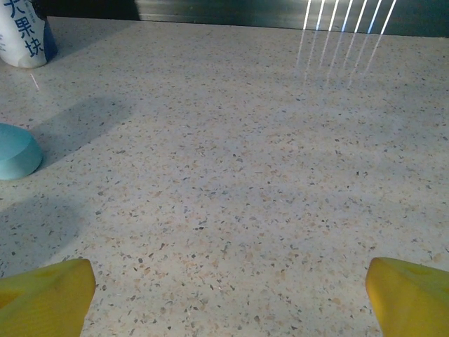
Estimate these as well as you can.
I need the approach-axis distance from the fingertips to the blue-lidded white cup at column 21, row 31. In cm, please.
26.5 centimetres
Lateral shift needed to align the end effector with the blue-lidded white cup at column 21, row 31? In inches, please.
8.9 inches left
